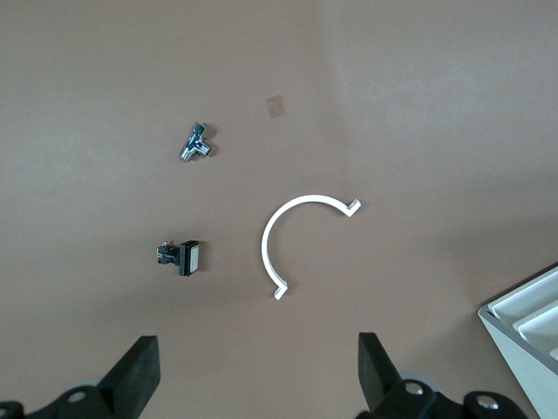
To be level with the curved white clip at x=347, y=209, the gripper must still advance 35.4 cm.
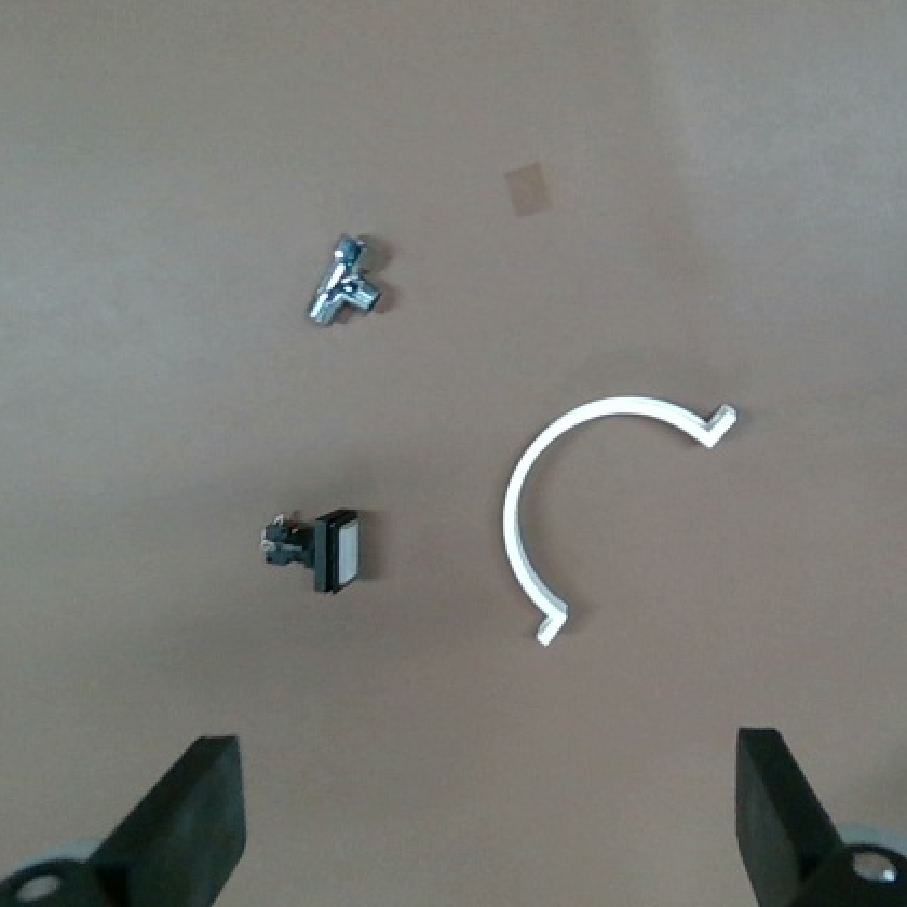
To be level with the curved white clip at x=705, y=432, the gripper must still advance 37.1 cm.
